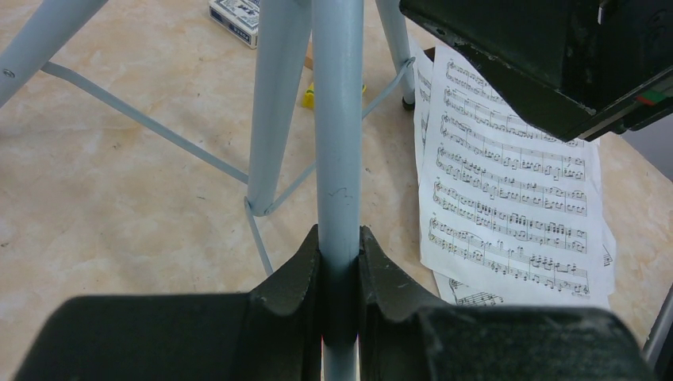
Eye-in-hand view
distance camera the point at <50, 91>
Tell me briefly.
It's 11.5 inches away.
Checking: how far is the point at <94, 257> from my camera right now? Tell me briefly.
Its depth is about 9.6 inches.
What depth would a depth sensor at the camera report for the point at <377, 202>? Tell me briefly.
13.0 inches.
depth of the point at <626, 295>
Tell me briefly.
14.1 inches, roughly.
